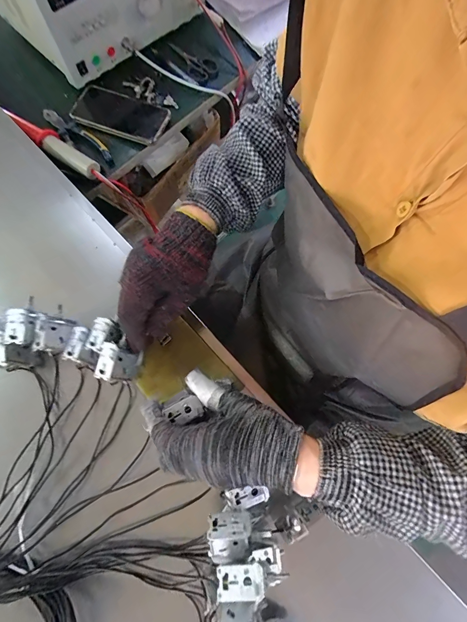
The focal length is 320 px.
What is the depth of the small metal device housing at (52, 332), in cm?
36.7
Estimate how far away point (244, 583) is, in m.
0.250
